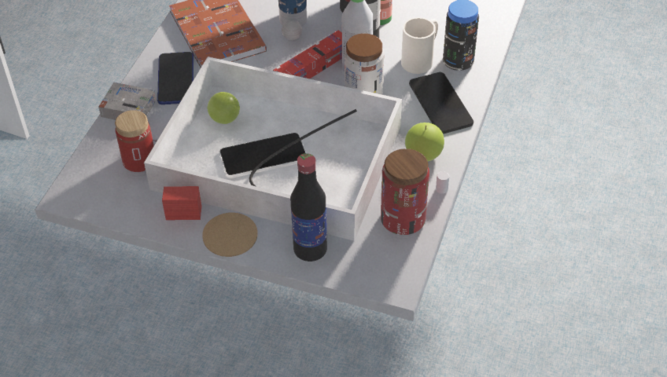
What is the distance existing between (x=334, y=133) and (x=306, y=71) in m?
0.163

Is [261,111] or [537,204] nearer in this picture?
[261,111]

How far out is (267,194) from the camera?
193.3 cm

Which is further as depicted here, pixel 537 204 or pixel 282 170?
pixel 537 204

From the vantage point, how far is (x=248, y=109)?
2171 millimetres

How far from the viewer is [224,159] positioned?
2.071 metres

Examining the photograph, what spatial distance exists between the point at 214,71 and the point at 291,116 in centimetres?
18.2

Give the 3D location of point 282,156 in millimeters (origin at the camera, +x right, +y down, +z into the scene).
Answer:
(-96, -60, 2075)

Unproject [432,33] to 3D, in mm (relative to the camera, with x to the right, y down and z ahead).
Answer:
(198, -310, 2177)

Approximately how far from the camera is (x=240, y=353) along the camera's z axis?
9.212ft

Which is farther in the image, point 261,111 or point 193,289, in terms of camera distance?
point 193,289

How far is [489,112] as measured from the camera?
11.068ft

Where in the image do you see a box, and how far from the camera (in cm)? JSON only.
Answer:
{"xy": [315, 57], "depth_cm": 221.3}

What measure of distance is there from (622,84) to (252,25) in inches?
61.71

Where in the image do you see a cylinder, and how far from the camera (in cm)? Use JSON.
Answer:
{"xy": [442, 182], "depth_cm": 199.9}

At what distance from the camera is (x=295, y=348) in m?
2.815

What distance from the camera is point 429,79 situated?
2.215m

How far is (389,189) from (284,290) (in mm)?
1117

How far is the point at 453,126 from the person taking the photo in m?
2.126
